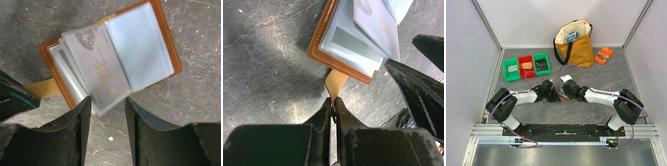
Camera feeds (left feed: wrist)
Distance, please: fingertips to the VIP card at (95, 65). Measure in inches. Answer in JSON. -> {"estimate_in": 1.6}
